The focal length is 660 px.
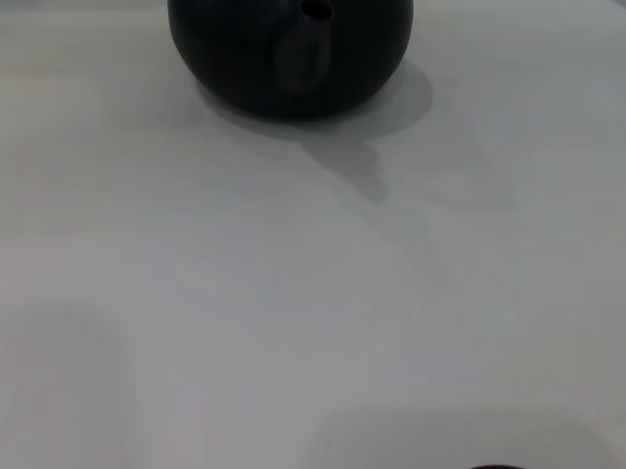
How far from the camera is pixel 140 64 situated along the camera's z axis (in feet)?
1.283

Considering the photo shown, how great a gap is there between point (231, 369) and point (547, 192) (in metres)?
0.174

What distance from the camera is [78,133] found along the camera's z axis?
0.335 m

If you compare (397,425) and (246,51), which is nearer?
(397,425)

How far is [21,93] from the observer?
0.362 meters

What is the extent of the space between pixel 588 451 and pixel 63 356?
17.7 centimetres

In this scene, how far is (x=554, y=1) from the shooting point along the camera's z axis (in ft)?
1.585

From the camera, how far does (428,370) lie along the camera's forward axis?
0.764 feet

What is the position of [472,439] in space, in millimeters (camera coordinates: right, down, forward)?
(51, 66, 213)

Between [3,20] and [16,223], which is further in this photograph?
[3,20]

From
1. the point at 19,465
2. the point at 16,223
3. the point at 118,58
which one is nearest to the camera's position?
the point at 19,465

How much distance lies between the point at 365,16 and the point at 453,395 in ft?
0.593

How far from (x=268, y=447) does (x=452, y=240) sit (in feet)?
0.406

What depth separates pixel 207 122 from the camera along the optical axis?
0.347 meters

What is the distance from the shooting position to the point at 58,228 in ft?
0.926

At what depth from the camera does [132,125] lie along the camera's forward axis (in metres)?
0.342

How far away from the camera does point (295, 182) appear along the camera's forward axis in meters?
0.311

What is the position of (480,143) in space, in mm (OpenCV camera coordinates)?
(87, -47, 341)

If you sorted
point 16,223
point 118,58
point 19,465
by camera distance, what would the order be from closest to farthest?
point 19,465, point 16,223, point 118,58

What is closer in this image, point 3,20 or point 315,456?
point 315,456

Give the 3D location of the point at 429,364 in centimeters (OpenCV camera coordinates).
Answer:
(4.1, 4.6, 23.4)

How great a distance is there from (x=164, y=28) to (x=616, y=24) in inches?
12.10

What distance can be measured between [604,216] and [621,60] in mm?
167
